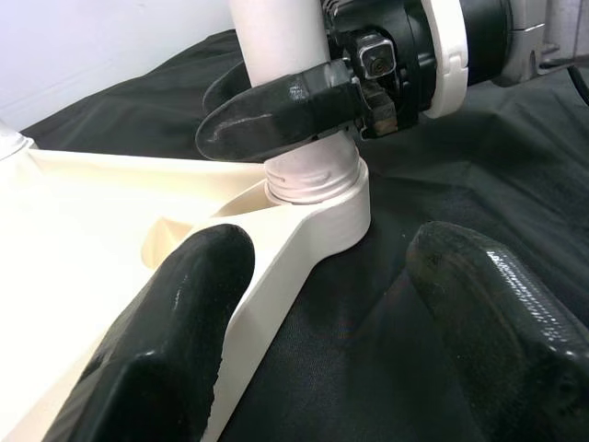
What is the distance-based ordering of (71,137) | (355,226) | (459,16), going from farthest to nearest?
(71,137)
(355,226)
(459,16)

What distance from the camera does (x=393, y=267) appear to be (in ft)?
0.641

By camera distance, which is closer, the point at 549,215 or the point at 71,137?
the point at 549,215

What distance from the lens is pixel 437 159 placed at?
0.258 metres

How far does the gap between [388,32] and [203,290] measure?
12.3cm

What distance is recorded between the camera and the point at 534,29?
5.78 inches

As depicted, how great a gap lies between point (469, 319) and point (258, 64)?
0.121 metres

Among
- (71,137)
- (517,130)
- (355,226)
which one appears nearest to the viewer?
(355,226)

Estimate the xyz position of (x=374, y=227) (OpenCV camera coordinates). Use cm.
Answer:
(4.4, 0.5, 22.3)

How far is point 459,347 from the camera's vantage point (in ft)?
0.249

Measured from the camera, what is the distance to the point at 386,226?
22.1cm

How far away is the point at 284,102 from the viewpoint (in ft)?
0.431

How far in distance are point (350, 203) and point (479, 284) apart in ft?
0.396

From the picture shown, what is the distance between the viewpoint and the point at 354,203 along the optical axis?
0.188m

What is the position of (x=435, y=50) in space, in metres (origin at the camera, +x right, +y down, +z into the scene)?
(0.052, -0.065, 0.144)

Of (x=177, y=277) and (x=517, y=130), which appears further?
(x=517, y=130)

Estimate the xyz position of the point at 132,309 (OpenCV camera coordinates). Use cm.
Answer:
(-2.9, 1.6, 6.6)

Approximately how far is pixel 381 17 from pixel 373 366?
0.139 m

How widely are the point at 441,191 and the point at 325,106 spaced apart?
0.128 m

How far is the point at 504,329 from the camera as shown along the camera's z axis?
0.063 meters

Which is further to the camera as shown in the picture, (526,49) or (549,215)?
(549,215)

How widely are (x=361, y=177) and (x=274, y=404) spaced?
0.369ft

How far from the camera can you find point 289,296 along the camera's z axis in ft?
0.586
